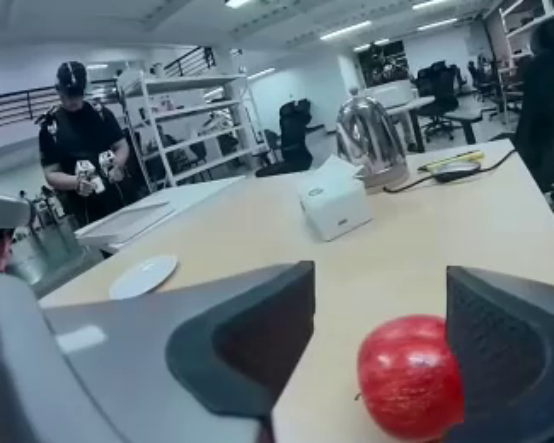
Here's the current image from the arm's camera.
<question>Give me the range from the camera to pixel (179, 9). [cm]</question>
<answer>About 270.5cm.</answer>
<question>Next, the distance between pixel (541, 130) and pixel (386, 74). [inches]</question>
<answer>About 87.8in.</answer>
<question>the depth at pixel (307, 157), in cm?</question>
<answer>About 284.7cm.</answer>
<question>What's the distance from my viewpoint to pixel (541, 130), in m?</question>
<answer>About 0.644m.</answer>
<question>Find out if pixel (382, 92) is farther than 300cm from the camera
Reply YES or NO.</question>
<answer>NO.</answer>
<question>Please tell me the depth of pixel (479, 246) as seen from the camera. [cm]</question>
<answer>About 25.4cm.</answer>
